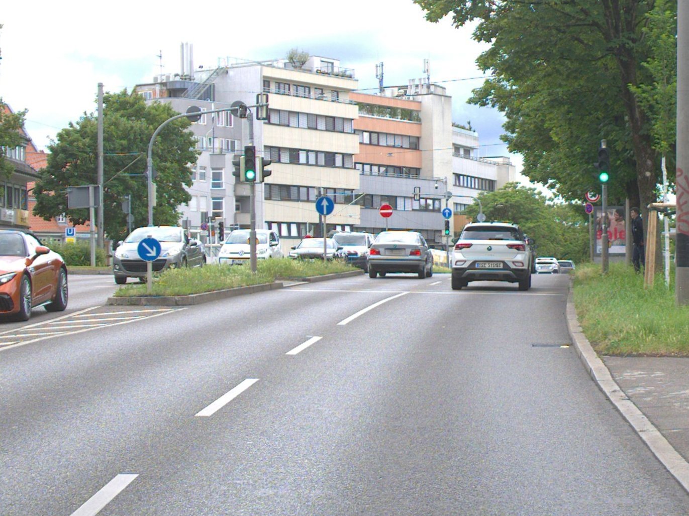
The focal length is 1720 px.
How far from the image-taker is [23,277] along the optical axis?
25.5 meters

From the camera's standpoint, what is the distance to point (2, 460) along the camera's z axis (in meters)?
10.6

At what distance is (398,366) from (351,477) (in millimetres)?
7803

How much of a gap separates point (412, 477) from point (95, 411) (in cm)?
383

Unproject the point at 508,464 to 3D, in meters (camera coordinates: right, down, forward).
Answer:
(1.02, 1.28, 10.76)

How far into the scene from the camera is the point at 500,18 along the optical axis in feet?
108

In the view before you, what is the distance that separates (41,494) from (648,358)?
1001 centimetres

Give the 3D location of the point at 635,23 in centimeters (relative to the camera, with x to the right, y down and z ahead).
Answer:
(545, -437, 3207)

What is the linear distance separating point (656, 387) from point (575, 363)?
3.33 m

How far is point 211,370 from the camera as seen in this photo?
55.6 feet

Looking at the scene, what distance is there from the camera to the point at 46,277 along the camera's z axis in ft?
84.5

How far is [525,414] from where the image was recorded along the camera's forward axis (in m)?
13.7

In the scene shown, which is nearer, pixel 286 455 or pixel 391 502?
pixel 391 502

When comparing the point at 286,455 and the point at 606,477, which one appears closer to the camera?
the point at 606,477

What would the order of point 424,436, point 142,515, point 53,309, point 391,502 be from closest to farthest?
point 142,515
point 391,502
point 424,436
point 53,309

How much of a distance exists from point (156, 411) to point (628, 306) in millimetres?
12338

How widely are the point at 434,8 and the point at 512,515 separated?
2440 centimetres

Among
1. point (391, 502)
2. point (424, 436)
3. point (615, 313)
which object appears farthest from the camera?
point (615, 313)

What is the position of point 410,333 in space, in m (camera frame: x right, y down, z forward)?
(0.89, 1.00, 23.05)

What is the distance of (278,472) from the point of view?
10.2 m

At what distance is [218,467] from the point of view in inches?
413

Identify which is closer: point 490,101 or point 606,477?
point 606,477

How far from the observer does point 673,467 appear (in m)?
10.7
